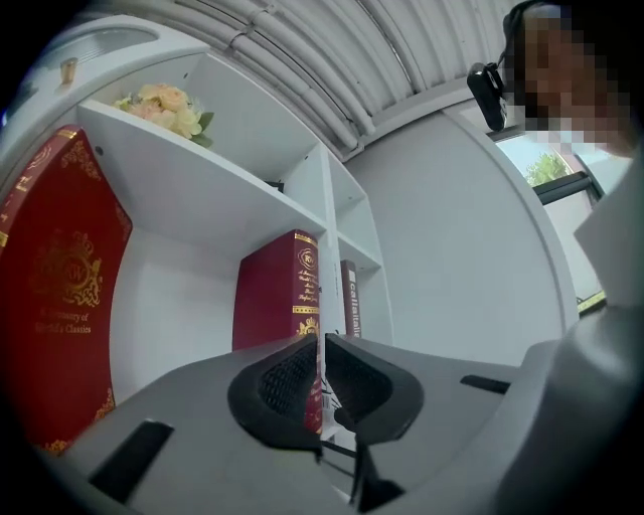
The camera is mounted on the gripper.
Is the surface at (267,128) or the surface at (301,252) the nearer one? Format: JSON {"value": "surface at (301,252)"}
how far away is the surface at (268,308) from the surface at (391,324)
Report lengths in centimeters. No need to be exact. Format: JSON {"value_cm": 38}
What distance separates the surface at (445,268) from the camera? Report lengths in centimeters. No need to be exact. Format: JSON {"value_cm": 60}
What's the distance to the surface at (268,308) from the camera position? Report lengths in centimeters. No need to be exact. Format: JSON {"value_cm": 19}
